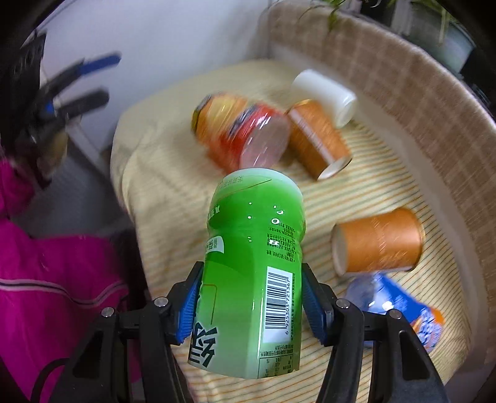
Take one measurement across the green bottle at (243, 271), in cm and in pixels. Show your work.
True span ≈ 5.1 cm
Opposite edges: (204, 266), (301, 279)
Apparent span = √((301 - 204)² + (279 - 266)²) = 98 px
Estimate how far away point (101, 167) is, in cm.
52.3
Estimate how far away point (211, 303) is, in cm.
8.1
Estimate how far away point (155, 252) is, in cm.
18.3
